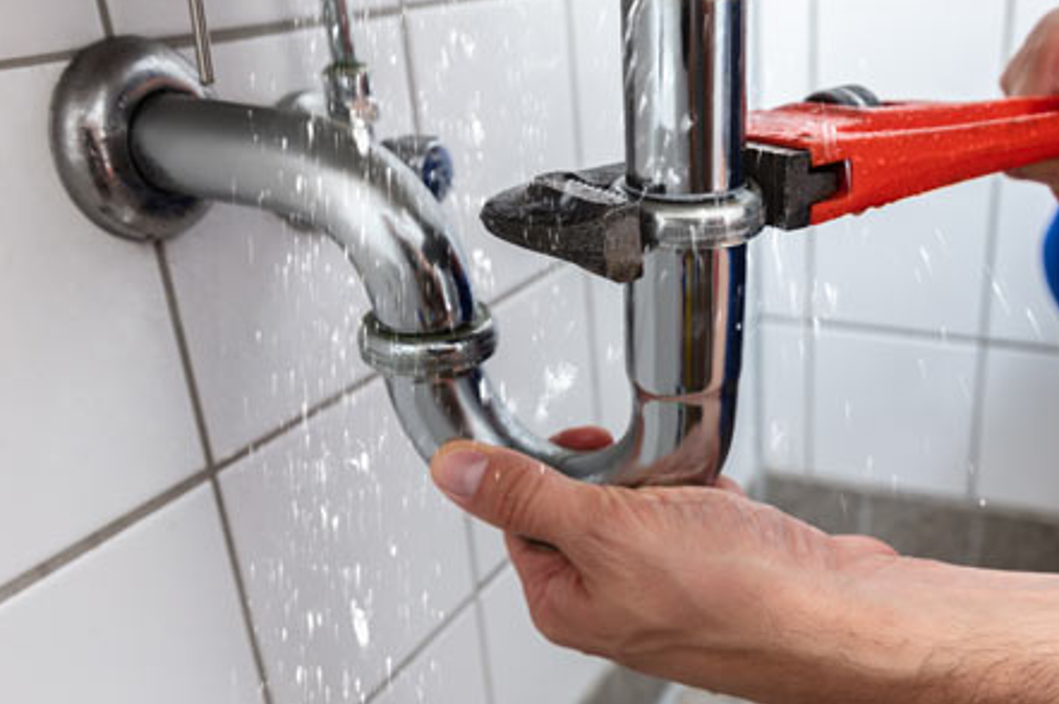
Question: Length of the pipe nut seen at 430,350 (centimetres)? A rough figure will do. Use a full sentence.
Answer: The longest side of the pipe nut seen at 430,350 is approximately 4 cm.

Question: i need the depth for the curved pipe elbow seen at 446,295
In centimetres, please. A rough figure will do. Use a full sentence.
Answer: Seen from the camera, the curved pipe elbow seen at 446,295 lies at a depth of 41 cm.

Question: the vertical chrome pipe seen at 684,92 or the red pipe wrench seen at 947,140 nearer to camera
Use a full sentence.
Answer: Depth-wise, of the vertical chrome pipe seen at 684,92 and the red pipe wrench seen at 947,140, the nearer is the vertical chrome pipe.

Question: I'm wondering how far the pipe nut seen at 430,350 is from the curved pipe elbow seen at 446,295. In centimetres, please. A rough figure will do. Use a full sentence.
Answer: The segment joining the curved pipe elbow seen at 446,295 and the pipe nut seen at 430,350 has a length of 2 cm.

